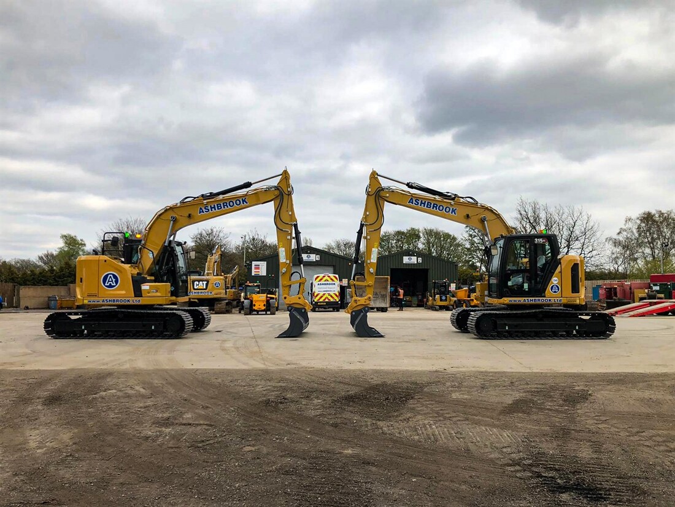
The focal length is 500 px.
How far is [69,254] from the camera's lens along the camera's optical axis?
63531 millimetres

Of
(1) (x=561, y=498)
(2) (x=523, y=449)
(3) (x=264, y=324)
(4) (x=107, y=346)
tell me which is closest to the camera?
(1) (x=561, y=498)

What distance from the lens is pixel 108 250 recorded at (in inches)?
654

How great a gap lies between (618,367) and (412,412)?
19.3 feet

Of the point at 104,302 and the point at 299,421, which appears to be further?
the point at 104,302

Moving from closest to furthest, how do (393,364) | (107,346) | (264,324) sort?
(393,364)
(107,346)
(264,324)

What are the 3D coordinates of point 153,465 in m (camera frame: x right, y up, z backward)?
(-1.74, -2.00, -4.71)

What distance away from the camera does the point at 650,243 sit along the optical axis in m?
57.7

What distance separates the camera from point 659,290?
3156 centimetres

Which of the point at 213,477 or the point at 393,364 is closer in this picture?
the point at 213,477

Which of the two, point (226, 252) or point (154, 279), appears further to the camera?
point (226, 252)

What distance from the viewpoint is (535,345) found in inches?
546

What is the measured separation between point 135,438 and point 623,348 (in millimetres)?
12444

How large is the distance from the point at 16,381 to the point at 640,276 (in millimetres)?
59261

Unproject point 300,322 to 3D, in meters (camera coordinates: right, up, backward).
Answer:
(-1.17, -2.16, -15.73)

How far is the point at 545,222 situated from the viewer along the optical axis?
49656 millimetres

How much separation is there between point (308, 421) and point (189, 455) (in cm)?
160

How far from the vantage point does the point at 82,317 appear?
15.6 metres

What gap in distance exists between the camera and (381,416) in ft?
20.9

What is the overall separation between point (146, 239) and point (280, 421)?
11826mm

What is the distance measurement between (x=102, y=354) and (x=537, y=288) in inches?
484

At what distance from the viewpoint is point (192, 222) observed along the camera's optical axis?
54.6ft

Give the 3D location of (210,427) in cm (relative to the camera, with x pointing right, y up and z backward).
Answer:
(-149, -204, -586)
